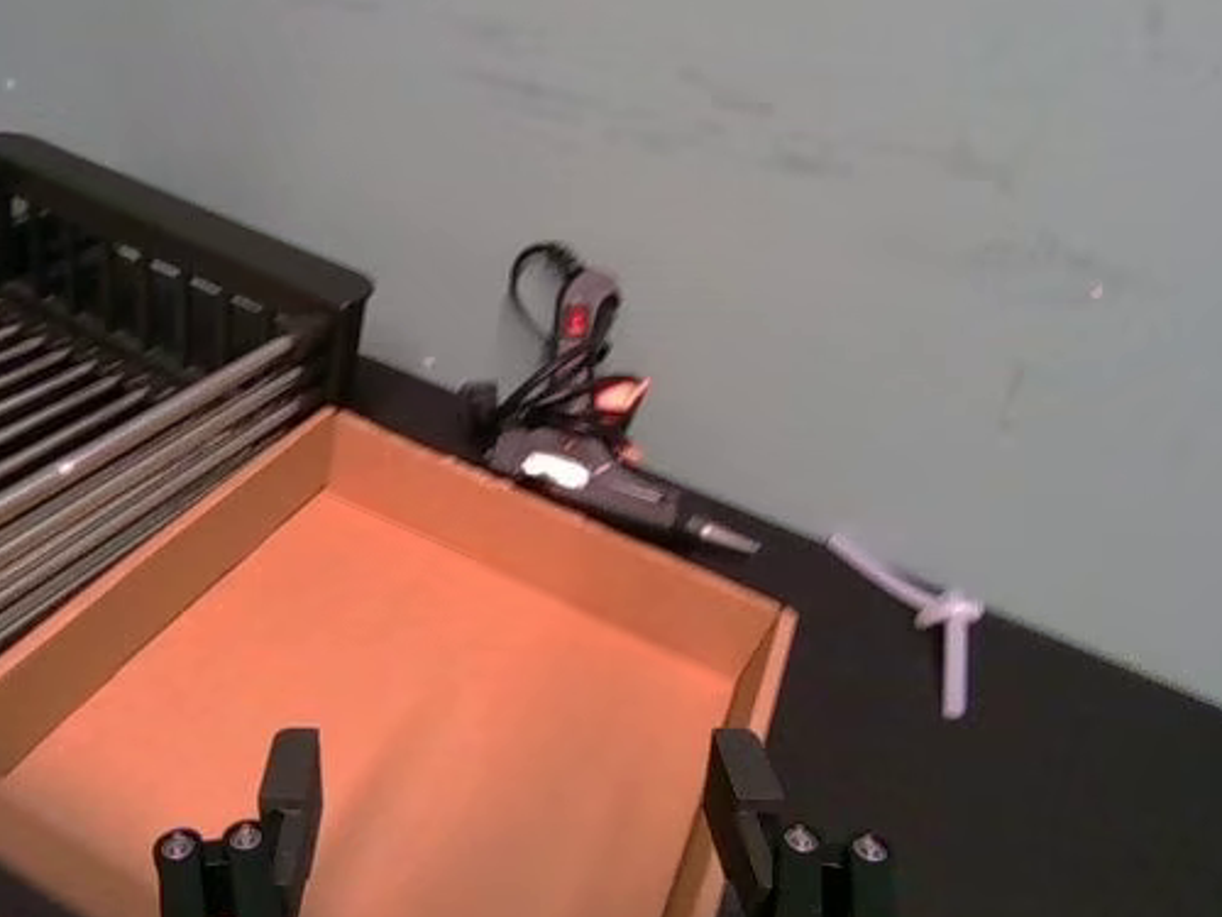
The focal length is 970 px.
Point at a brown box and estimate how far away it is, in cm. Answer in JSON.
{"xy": [512, 673], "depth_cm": 35.4}
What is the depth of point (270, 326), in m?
0.40
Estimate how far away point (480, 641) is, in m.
0.36
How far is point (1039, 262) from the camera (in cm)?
36.3
